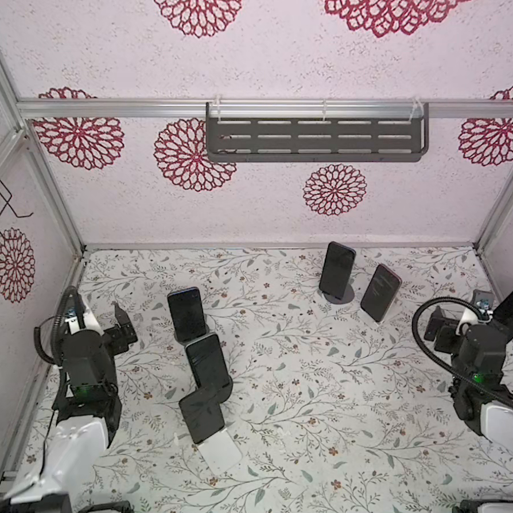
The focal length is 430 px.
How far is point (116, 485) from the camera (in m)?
0.825
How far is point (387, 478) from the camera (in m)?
0.836
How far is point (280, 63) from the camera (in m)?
0.890
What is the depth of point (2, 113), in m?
0.927
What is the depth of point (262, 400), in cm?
94.4
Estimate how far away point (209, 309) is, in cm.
109.8
